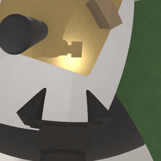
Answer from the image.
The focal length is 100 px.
- Distance (the spot at pixel 103,22, the can at 20,33) (meters): 0.163
- Distance (the spot at pixel 82,76, the box at 104,11) (meters): 0.183
- Distance (the spot at pixel 54,80, the spot at pixel 126,34) (meters): 0.250
- Distance (the spot at pixel 113,137, the spot at pixel 18,87) (meters): 2.505
- farther target (the box at 104,11, the can at 20,33): box
- the spot at pixel 113,137 observed depth (meters): 2.084
- camera depth of the spot at pixel 54,80 (meters): 0.276
